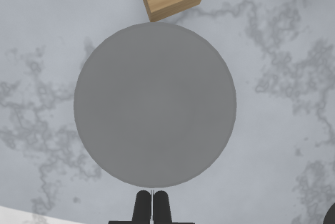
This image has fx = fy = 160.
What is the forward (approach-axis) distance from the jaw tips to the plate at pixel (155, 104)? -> 2.1in
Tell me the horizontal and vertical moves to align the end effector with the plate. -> right 0.1in, up 2.8in
